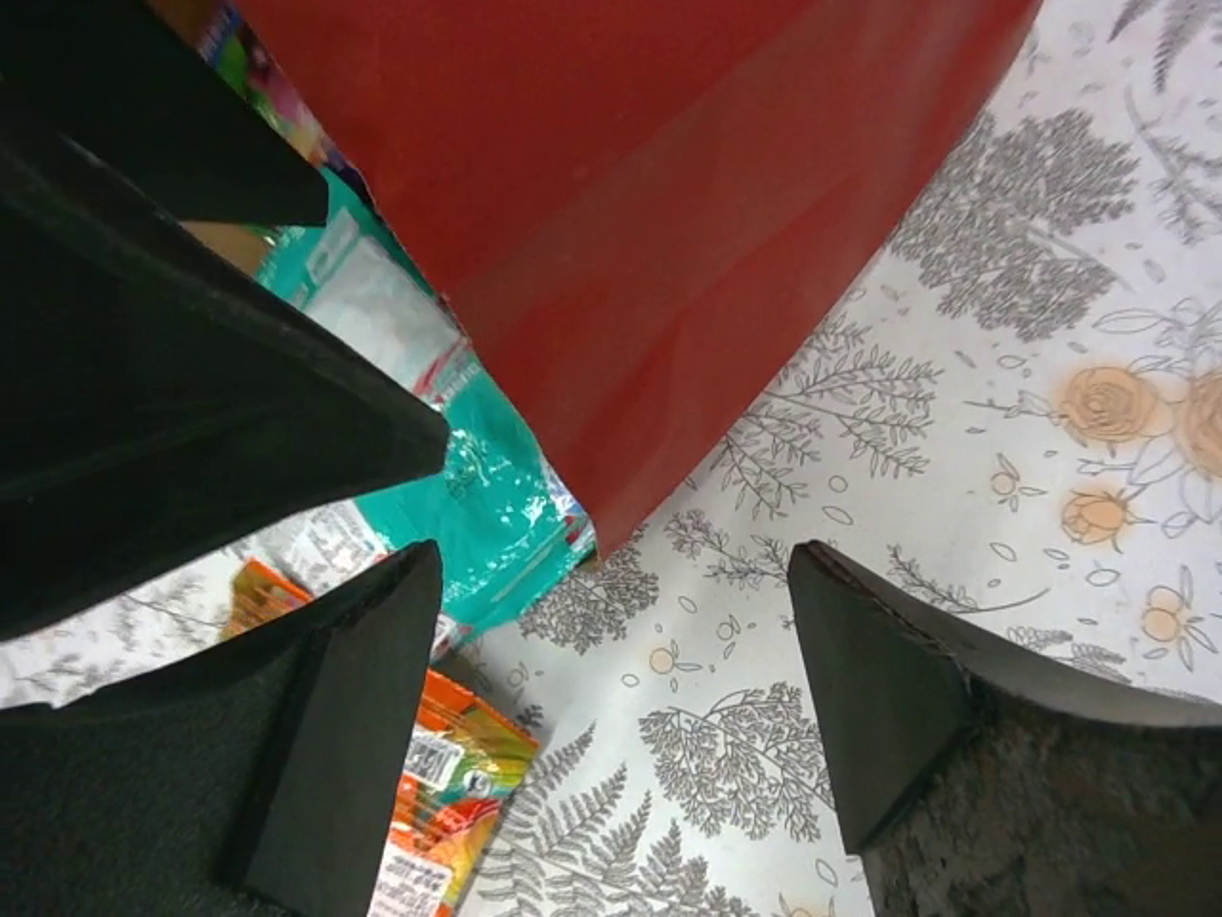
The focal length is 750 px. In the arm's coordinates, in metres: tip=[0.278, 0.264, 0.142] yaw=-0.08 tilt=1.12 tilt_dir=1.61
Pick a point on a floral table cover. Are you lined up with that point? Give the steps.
Floral table cover: pixel (995, 428)
Where the gripper would land if lowered vertically: (709, 596)
Error right in the picture ~ 0.104 m
Error up in the picture ~ 0.055 m
Picture right, in the arm's axes = (cos(yaw), sin(yaw)) = (cos(-0.08), sin(-0.08)) = (0.997, -0.080)
Picture up, in the arm's axes = (-sin(yaw), cos(yaw)) = (0.080, 0.997)
Move = error right * picture right + error up * picture up = 0.104 * (0.997, -0.080) + 0.055 * (0.080, 0.997) = (0.108, 0.047) m
Target = tip + move = (0.278, 0.264) + (0.108, 0.047) = (0.386, 0.311) m
Distance to move = sqrt(0.108**2 + 0.047**2) = 0.118 m
Lined up (within 0.02 m)? 0.118 >= 0.02, so no
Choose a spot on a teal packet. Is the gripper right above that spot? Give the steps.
Teal packet: pixel (506, 526)
Where the gripper would land if lowered vertically: (709, 596)
Error right in the picture ~ -0.063 m
Error up in the picture ~ 0.022 m
Picture right, in the arm's axes = (cos(yaw), sin(yaw)) = (cos(-0.08), sin(-0.08)) = (0.997, -0.080)
Picture up, in the arm's axes = (-sin(yaw), cos(yaw)) = (0.080, 0.997)
Move = error right * picture right + error up * picture up = -0.063 * (0.997, -0.080) + 0.022 * (0.080, 0.997) = (-0.061, 0.027) m
Target = tip + move = (0.278, 0.264) + (-0.061, 0.027) = (0.217, 0.291) m
Distance to move = sqrt((-0.061)**2 + 0.027**2) = 0.067 m
Lined up (within 0.02 m)? 0.067 >= 0.02, so no
